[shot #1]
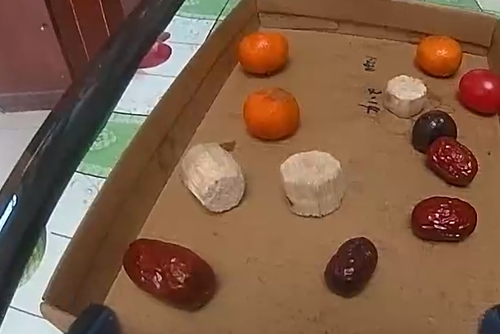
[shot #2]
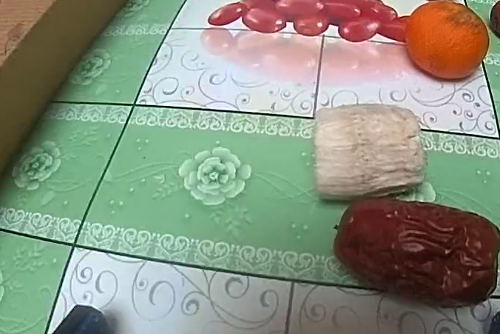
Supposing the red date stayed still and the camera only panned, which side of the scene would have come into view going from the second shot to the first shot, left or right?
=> right
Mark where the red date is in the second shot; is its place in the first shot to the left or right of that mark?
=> left
